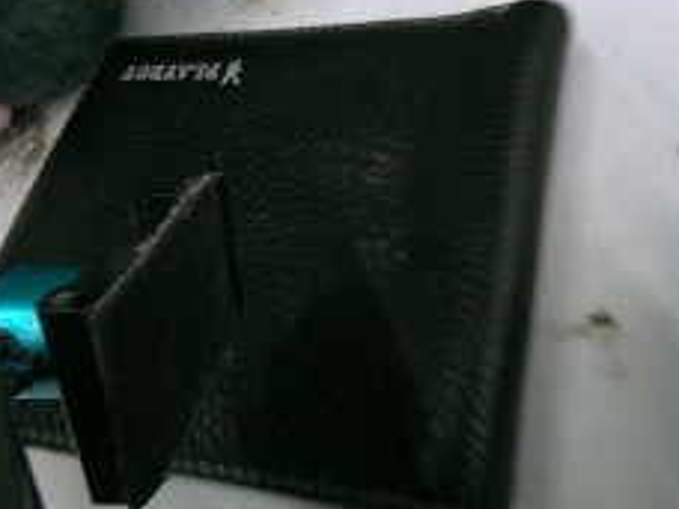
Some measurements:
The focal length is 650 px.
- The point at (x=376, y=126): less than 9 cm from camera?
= no
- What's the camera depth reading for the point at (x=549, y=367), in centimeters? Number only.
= 10.5
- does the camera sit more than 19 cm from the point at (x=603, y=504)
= no
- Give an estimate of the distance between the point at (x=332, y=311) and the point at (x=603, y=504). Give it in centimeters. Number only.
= 5.2
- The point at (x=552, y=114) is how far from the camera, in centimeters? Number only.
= 11.4
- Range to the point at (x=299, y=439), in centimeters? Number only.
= 10.0
